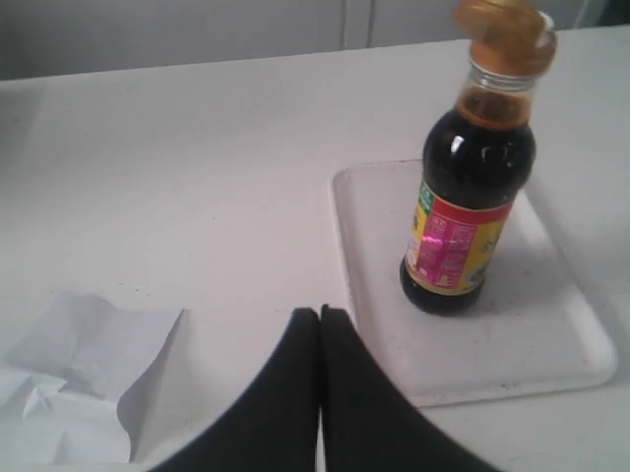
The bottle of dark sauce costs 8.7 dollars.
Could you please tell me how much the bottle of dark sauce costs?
The bottle of dark sauce costs 8.7 dollars.
distance camera the crumpled white paper located at (80, 378)
Tell me briefly.
I'd estimate 0.347 metres.
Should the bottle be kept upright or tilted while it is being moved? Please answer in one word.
Upright
From the camera, how far is the cap located at (492, 20)? Tell me briefly.
0.213 metres from the camera.
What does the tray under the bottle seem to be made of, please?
Smooth, hard plastic
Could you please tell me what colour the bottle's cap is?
The bottle's cap is orange-brown.
What's the length of the vector from the tray located at (522, 344) to the crumpled white paper located at (80, 378)? Tell me briefly.
They're about 0.327 metres apart.
